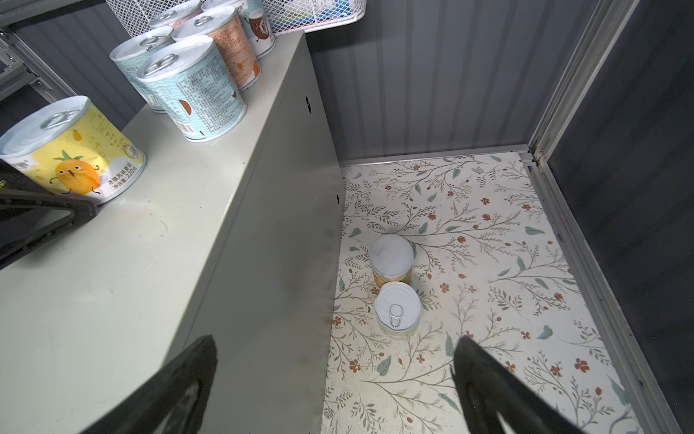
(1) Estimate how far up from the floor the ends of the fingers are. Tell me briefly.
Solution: The tips are 372 millimeters up.
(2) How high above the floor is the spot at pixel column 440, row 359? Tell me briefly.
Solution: It's 0 millimeters up.
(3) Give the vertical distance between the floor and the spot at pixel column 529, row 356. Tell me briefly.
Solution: It's 0 millimeters up.
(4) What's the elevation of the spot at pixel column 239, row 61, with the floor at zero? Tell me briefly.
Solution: It's 377 millimeters up.
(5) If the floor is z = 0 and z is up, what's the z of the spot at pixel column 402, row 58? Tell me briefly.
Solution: It's 229 millimeters up.
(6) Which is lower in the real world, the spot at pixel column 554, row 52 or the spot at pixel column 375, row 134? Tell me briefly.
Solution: The spot at pixel column 375, row 134 is lower.
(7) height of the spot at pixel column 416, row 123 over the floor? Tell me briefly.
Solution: Its height is 76 millimeters.
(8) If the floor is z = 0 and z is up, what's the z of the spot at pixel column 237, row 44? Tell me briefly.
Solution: Its height is 390 millimeters.
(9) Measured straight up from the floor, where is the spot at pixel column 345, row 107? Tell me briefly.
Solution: It's 144 millimeters up.
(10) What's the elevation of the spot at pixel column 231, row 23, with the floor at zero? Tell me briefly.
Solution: It's 408 millimeters up.
